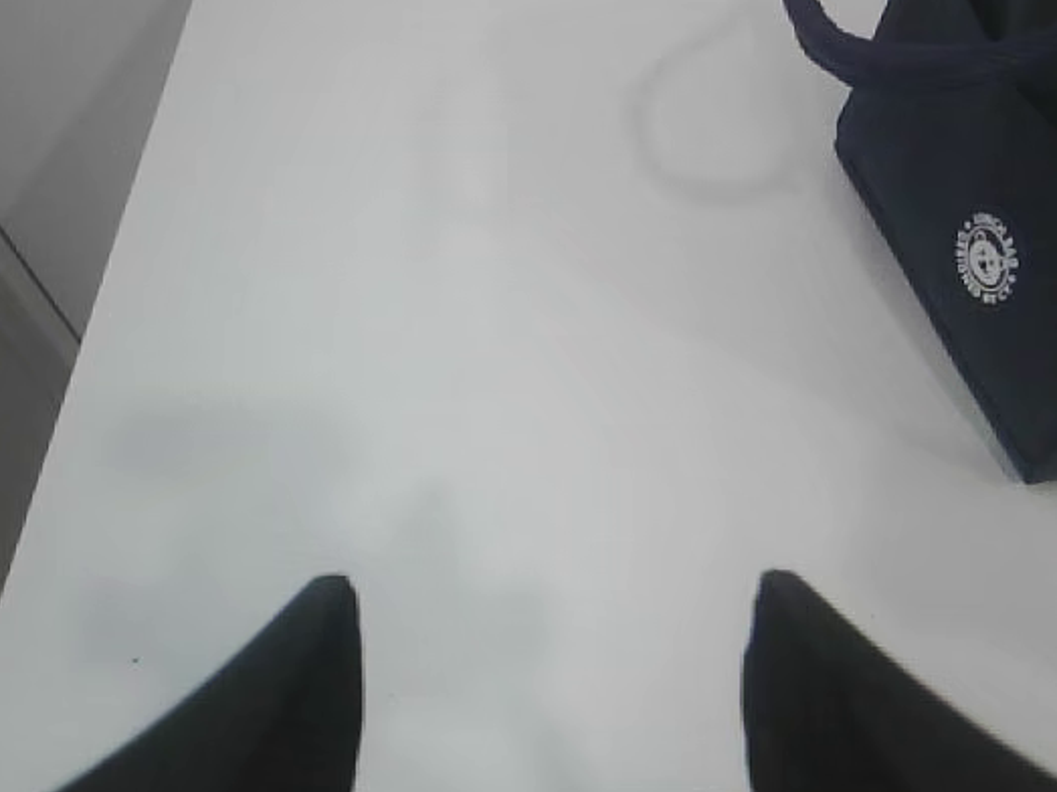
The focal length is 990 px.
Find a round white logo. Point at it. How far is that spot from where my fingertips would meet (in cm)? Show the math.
Where the fingertips would meet: pixel (554, 675), depth ≈ 12.0 cm
Round white logo: pixel (987, 261), depth ≈ 36.8 cm
Ahead = object depth − fingertip depth = 36.8 − 12.0 = 24.8 cm
Right of the fingertips ≈ 16.5 cm
Down from the fingertips ≈ -7.9 cm
Straight-line distance = √(ahead² + right² + down²) = √(24.8² + 16.5² + (-7.9)²) = 30.8 cm
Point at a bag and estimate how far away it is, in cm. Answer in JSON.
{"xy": [1009, 120], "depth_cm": 33.6}
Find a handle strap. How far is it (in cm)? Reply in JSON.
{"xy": [876, 65], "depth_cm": 32.6}
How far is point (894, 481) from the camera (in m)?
0.395
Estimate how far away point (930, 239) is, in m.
0.405
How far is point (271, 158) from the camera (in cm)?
54.3
